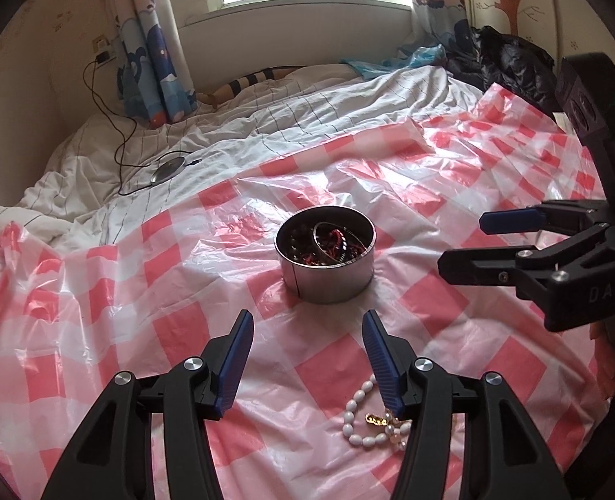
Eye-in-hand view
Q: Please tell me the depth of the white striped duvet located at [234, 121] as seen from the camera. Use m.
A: 0.644 metres
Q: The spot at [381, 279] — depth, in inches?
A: 9.8 inches
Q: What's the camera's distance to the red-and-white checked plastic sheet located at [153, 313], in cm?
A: 22.4 centimetres
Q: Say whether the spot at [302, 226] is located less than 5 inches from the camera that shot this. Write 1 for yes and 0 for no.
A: 0
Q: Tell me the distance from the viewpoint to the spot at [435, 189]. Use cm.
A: 31.6 centimetres
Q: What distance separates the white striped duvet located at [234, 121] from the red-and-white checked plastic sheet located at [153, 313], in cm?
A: 61.0 centimetres
